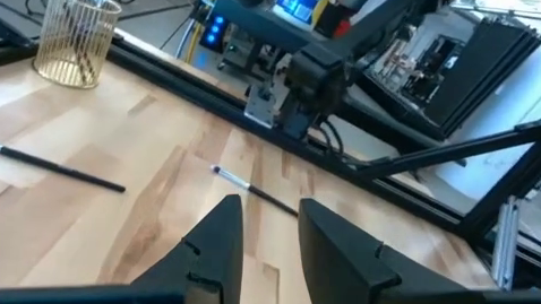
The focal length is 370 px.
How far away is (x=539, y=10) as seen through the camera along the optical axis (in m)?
3.515

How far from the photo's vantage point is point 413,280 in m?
0.063

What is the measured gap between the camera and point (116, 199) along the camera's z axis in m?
0.309

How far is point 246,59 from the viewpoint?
3361mm

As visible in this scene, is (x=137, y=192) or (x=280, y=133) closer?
(x=137, y=192)

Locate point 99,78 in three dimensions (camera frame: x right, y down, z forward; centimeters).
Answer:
(-22.3, -9.6, 45.9)

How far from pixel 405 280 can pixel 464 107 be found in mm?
4125

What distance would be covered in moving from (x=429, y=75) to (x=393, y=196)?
163.16 inches

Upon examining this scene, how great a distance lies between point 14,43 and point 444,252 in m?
0.645

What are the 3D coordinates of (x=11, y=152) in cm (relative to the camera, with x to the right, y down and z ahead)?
(-21.4, 0.0, 28.6)

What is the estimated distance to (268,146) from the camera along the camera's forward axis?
57.5 centimetres

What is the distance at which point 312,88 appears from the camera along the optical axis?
1.793 feet

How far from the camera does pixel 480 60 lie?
12.037 ft

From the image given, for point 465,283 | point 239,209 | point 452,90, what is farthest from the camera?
point 452,90

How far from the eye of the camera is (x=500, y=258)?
1.904 ft

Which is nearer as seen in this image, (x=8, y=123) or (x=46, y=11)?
(x=8, y=123)

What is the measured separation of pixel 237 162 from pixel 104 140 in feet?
0.561
